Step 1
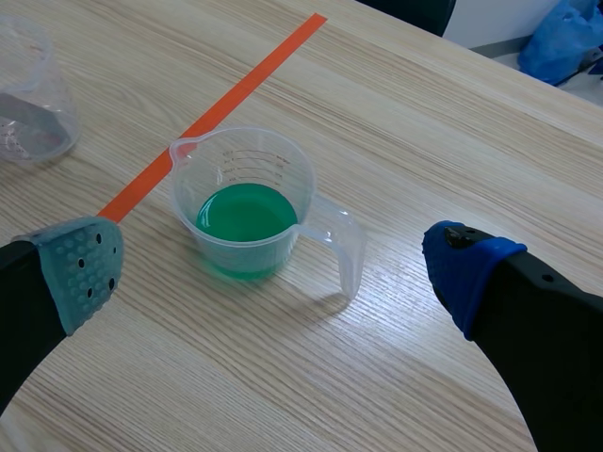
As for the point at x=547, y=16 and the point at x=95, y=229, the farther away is the point at x=547, y=16.
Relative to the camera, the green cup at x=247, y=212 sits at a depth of 298 millimetres.
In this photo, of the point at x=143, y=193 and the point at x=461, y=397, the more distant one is the point at x=143, y=193.
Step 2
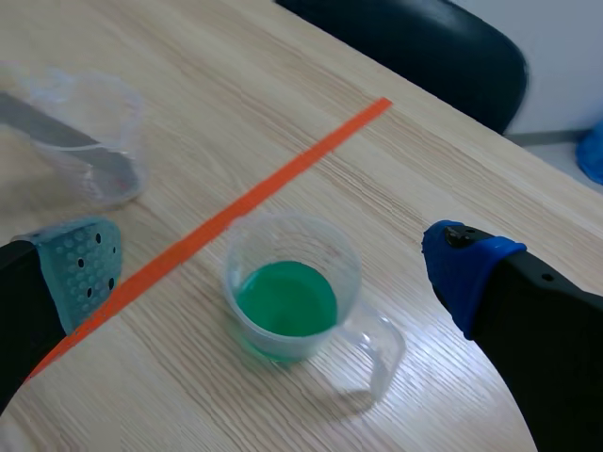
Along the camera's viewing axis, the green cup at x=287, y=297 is 300 millimetres out.
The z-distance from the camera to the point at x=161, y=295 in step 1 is 280 millimetres.
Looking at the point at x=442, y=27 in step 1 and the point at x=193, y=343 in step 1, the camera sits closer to the point at x=193, y=343 in step 1.
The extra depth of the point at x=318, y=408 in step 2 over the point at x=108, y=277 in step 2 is 172 millimetres.
